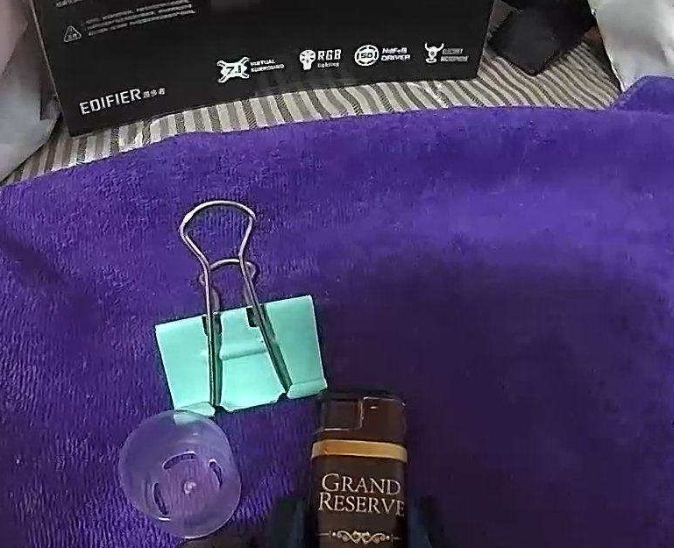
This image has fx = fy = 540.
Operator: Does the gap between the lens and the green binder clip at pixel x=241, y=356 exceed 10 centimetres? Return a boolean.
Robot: True
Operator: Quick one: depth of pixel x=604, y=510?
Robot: Around 12.1 centimetres
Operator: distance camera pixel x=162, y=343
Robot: Around 12.8 centimetres
